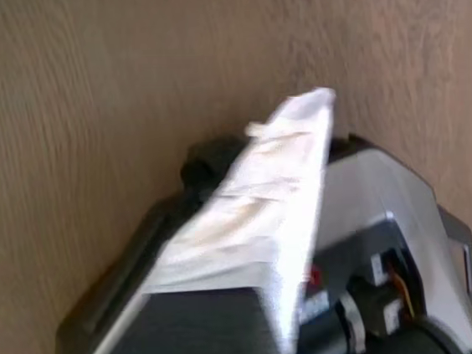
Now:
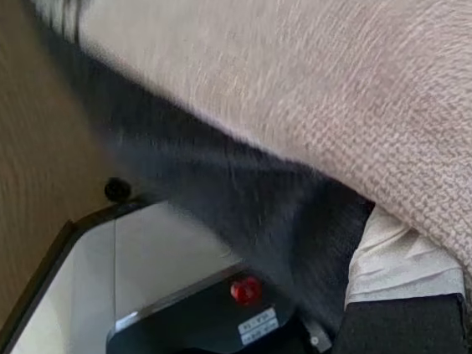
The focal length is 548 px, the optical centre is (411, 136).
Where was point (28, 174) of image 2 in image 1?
[80, 135]
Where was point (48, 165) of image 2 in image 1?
[100, 126]
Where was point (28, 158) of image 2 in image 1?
[82, 119]
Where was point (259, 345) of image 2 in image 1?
[312, 321]
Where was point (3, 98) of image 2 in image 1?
[61, 56]
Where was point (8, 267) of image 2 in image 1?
[58, 225]
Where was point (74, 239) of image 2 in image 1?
[165, 223]
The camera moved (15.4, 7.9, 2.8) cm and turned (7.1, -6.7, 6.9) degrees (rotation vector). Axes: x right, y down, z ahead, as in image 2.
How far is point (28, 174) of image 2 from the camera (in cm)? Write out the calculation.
Match in image 1: (80, 135)
Lens distortion: too large to triangulate
Depth by eye ≈ 65.8 cm
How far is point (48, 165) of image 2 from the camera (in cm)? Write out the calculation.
Match in image 1: (100, 126)
Lens distortion: small
Corrected for the turn = (100, 126) rotated by (-7.1, 6.7, -6.9) degrees = (182, 225)
Disparity in x = 182 - 48 = 134 px
Pixels from centre = 182 - 411 = -229 px
Depth = (focal length * move right - pixels from centre * move ahead) / disparity = (548 * 15.4 - (-229) * 2.8) / 134 = (8439.2 - (-641.2)) / 134 = 9080.4 / 134 = 67.8 cm
